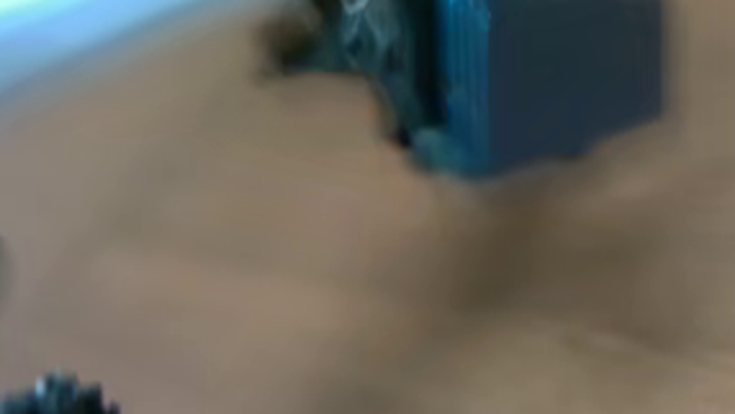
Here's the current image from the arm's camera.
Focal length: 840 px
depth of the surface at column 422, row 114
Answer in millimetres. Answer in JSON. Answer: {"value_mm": 387}
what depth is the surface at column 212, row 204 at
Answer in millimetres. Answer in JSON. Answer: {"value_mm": 947}
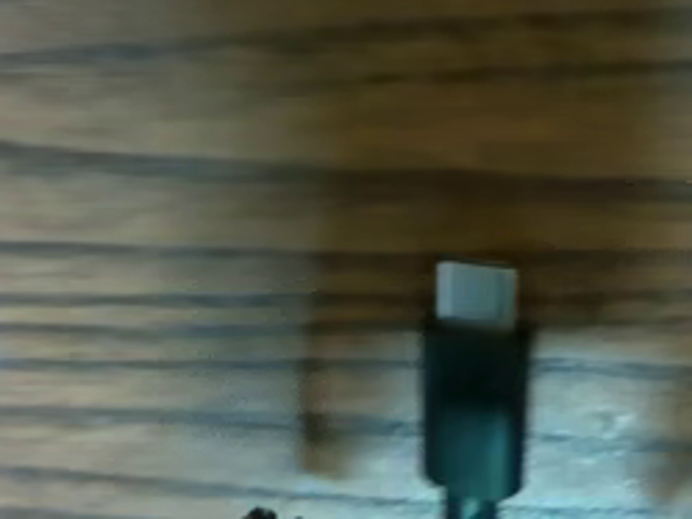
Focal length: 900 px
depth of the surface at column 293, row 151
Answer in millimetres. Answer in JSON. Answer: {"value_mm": 98}
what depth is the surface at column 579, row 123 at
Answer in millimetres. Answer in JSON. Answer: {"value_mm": 91}
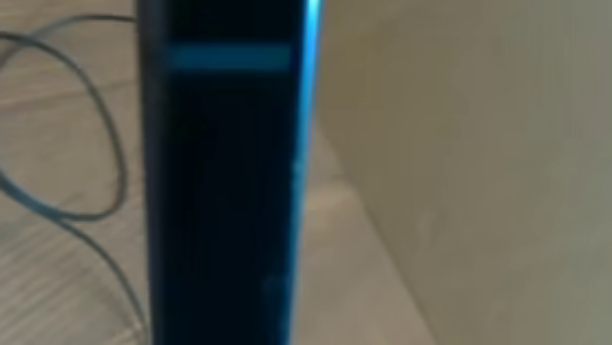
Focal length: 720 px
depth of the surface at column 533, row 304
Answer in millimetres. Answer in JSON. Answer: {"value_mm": 979}
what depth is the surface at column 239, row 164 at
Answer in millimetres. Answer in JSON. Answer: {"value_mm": 47}
